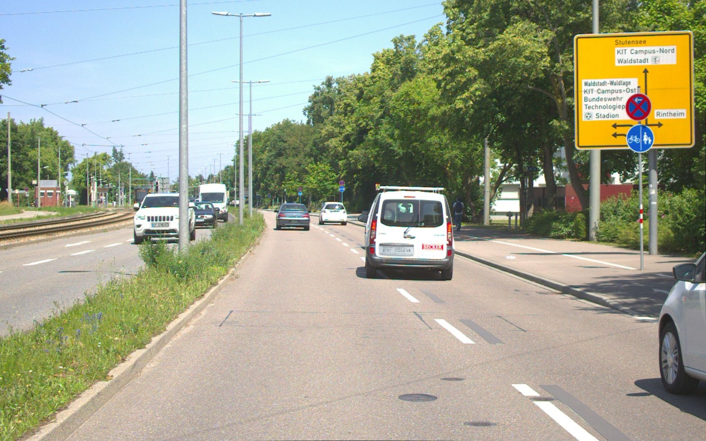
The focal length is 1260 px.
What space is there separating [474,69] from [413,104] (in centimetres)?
3043

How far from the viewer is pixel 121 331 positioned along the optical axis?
11.9 metres

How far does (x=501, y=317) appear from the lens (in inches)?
651

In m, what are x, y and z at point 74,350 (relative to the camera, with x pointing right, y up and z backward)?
(-2.34, -1.13, -10.65)

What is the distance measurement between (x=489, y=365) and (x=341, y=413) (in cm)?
288

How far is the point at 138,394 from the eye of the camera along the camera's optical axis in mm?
9547

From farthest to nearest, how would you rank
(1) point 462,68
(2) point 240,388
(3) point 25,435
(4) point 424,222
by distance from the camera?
(1) point 462,68 > (4) point 424,222 > (2) point 240,388 > (3) point 25,435

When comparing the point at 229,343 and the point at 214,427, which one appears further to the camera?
the point at 229,343

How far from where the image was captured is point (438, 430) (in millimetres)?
8223

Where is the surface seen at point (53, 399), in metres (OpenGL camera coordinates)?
(-1.95, -1.20, -8.27)

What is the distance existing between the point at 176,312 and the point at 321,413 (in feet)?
19.2

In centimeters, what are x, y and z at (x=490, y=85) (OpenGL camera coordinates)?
(494, 461, -4456)

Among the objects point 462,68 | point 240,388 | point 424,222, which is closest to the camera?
point 240,388

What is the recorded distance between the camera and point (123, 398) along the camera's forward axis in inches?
370

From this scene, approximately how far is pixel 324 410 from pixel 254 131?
134ft

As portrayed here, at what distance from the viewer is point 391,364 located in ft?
37.5

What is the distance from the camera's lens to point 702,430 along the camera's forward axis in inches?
328

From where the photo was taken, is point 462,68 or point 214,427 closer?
point 214,427

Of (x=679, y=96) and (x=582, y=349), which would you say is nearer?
(x=582, y=349)

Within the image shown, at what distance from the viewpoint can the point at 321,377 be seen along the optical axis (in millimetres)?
10608

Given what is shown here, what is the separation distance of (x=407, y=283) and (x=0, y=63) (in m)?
59.4

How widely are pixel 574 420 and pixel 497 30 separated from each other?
1719 inches

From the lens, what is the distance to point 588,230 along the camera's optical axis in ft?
145
